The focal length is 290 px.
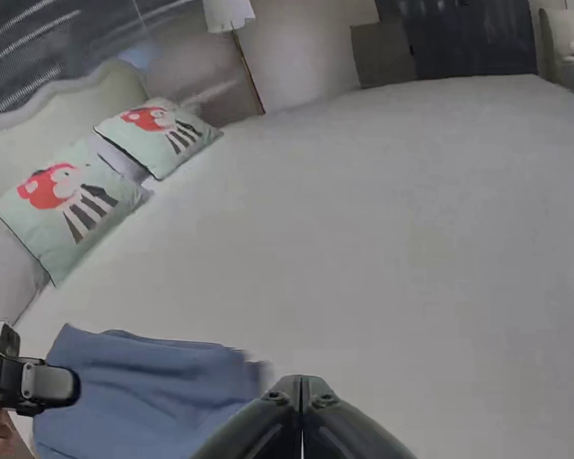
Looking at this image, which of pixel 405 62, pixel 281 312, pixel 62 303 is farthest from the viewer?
pixel 405 62

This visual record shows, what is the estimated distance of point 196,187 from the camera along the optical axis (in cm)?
74.3

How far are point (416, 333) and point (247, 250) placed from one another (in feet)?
0.85

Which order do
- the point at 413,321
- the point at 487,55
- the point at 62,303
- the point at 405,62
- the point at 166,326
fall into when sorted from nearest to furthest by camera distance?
the point at 413,321
the point at 166,326
the point at 62,303
the point at 405,62
the point at 487,55

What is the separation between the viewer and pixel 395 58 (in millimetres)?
1529

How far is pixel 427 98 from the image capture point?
0.77 metres

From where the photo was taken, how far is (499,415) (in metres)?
0.13

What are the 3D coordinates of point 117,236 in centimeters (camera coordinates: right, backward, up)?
(-46.3, -70.0, -1.2)

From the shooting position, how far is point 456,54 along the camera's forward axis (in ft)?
6.55

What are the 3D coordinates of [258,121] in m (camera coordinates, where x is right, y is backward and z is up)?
(-0.135, -1.248, 0.492)

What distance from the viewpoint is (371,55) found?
5.228 feet

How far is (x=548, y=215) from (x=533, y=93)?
0.71 metres

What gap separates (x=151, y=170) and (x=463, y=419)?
1.12m

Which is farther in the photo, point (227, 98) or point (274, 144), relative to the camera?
point (227, 98)

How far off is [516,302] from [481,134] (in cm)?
41.6

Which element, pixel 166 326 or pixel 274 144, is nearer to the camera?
pixel 166 326

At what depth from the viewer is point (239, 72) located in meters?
2.48

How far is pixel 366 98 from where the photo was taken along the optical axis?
96.9 cm

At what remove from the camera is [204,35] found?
206.3 centimetres

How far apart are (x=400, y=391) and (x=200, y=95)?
7.465 ft

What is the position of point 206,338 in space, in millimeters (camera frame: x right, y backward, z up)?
(-91, -295, -119)

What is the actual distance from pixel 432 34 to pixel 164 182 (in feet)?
8.30

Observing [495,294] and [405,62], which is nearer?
[495,294]
